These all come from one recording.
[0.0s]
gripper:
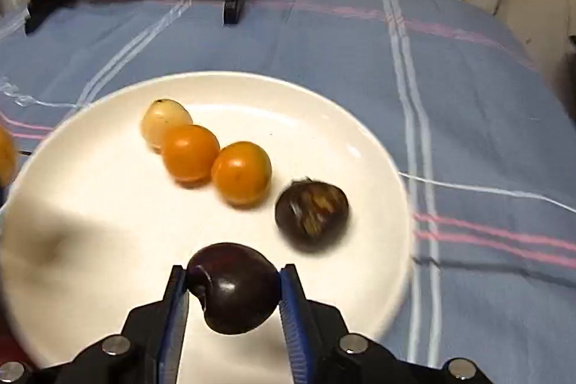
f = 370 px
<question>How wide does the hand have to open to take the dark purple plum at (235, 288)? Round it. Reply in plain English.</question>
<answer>Just about 3 centimeters.</answer>
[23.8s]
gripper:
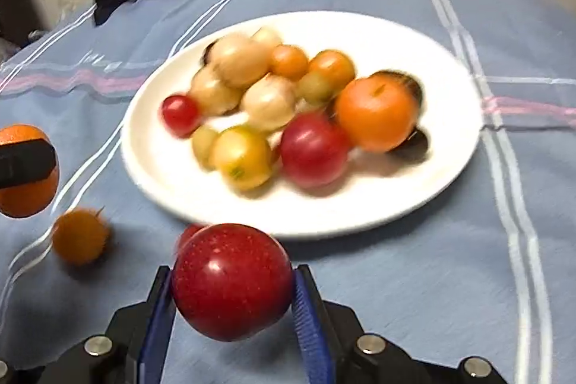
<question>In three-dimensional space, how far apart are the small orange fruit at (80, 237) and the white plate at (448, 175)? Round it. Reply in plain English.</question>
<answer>Approximately 21 centimeters.</answer>
